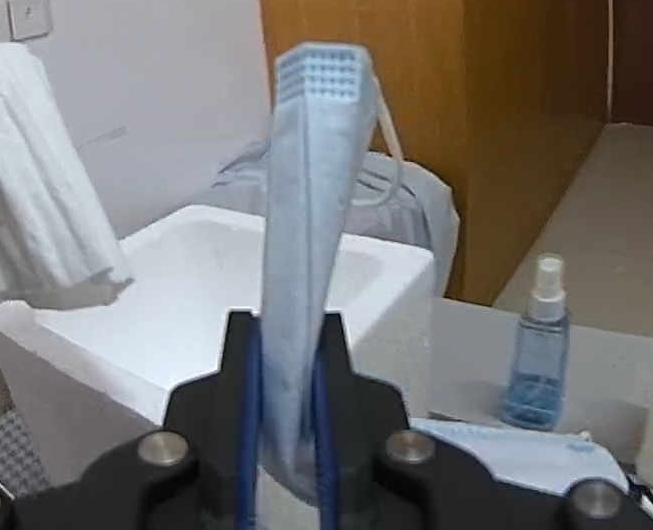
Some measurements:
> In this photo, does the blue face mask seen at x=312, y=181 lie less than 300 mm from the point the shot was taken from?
yes
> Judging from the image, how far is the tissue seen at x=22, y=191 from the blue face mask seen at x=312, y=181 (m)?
I get 0.114 m.
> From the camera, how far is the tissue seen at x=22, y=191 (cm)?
Estimated at 17.7 cm.
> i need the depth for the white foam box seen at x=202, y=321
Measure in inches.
The camera is 16.4 in from the white foam box seen at x=202, y=321.
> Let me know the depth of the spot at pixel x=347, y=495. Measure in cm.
7.9 cm or so.
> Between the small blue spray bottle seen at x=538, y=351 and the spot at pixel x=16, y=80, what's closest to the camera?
The closer one is the spot at pixel x=16, y=80.
